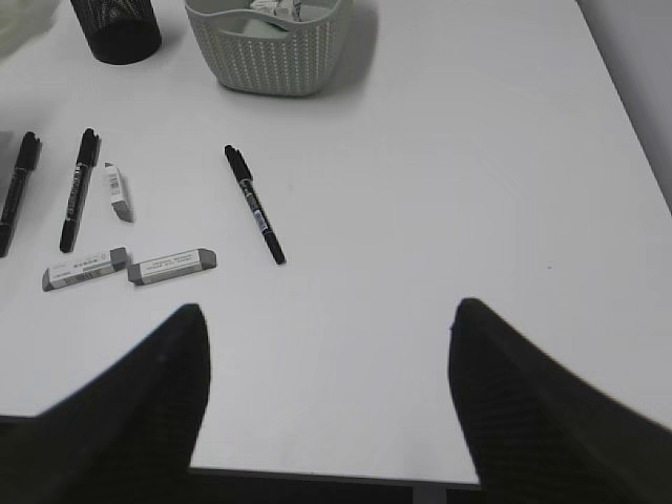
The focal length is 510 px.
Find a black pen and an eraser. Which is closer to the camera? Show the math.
Black pen: pixel (238, 167), depth ≈ 45.7 cm
Eraser: pixel (179, 265), depth ≈ 39.4 cm
Depths: 39.4 < 45.7
Closer: eraser
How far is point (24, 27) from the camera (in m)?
0.607
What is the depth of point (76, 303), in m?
0.386
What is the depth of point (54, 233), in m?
0.426
